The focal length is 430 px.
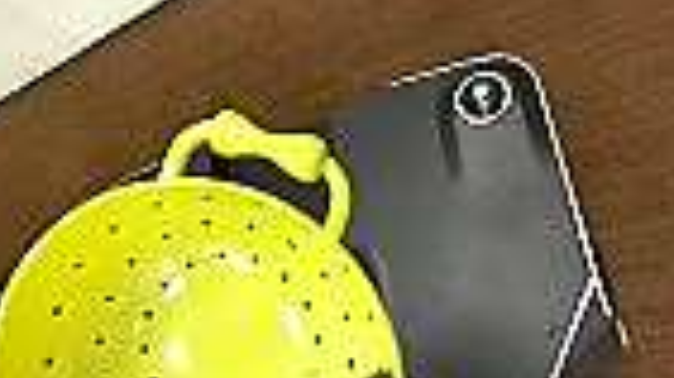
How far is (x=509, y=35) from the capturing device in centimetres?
67.8

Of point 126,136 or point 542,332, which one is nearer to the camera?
point 542,332

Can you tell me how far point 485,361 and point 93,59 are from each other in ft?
3.602

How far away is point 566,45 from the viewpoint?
0.648 meters

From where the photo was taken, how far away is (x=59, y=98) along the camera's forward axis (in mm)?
1097

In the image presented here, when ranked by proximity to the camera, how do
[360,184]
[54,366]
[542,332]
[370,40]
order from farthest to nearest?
[370,40] → [360,184] → [542,332] → [54,366]

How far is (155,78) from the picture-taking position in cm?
98.0

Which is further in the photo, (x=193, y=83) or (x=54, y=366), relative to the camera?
(x=193, y=83)

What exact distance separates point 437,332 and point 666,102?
0.468m

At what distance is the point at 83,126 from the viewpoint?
105.3 cm

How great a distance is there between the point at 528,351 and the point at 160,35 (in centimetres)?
96.9

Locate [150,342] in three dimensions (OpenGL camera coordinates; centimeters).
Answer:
(-6.3, -5.2, -14.4)

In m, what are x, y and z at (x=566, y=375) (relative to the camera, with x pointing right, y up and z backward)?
(0.194, -0.158, -0.362)

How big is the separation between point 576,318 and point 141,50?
101.1 cm

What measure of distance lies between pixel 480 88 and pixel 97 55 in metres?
0.973

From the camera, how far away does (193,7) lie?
0.959 metres

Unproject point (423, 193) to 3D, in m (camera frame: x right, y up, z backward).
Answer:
(0.089, -0.005, -0.450)

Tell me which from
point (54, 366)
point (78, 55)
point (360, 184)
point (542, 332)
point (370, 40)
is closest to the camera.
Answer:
point (54, 366)

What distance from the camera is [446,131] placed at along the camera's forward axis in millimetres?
457

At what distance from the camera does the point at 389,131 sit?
486 mm

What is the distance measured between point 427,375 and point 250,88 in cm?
65.3

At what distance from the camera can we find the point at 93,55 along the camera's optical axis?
1.060m

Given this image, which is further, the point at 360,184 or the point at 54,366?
the point at 360,184
